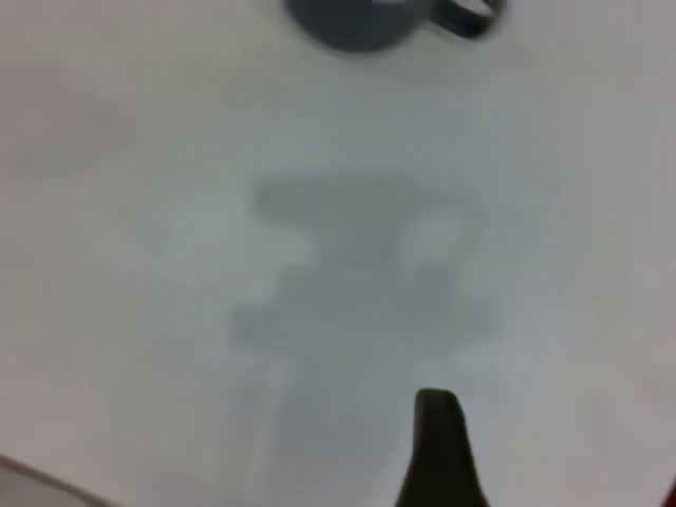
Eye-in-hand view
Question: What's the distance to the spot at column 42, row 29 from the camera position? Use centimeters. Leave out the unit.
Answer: 35.0

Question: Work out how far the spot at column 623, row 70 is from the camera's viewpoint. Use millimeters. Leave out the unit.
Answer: 405

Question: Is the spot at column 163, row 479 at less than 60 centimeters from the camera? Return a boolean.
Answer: True

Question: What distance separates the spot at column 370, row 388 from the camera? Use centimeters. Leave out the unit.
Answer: 39.4

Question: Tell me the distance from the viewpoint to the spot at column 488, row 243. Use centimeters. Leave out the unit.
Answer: 39.9

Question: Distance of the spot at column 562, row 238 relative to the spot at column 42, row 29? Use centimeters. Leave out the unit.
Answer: 32.6

